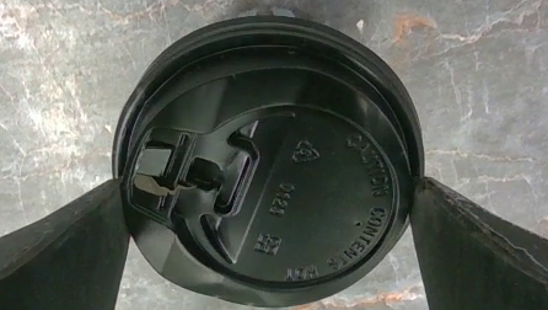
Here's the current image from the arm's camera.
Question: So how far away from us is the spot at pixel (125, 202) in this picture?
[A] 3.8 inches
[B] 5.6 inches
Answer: B

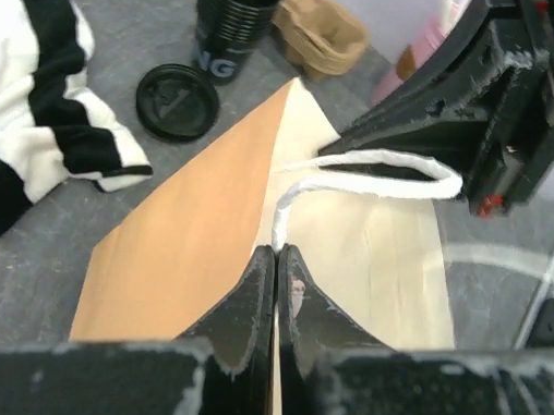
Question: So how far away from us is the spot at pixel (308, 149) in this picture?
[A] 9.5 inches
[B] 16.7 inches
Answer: A

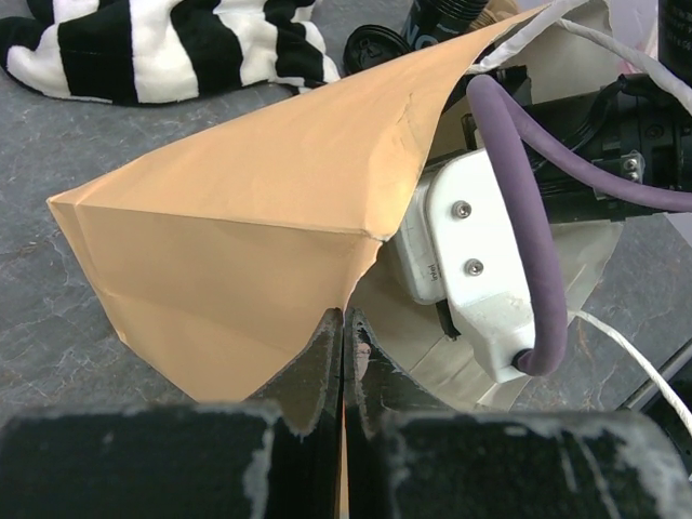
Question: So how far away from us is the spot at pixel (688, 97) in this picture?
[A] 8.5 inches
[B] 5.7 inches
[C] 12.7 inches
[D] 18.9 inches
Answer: B

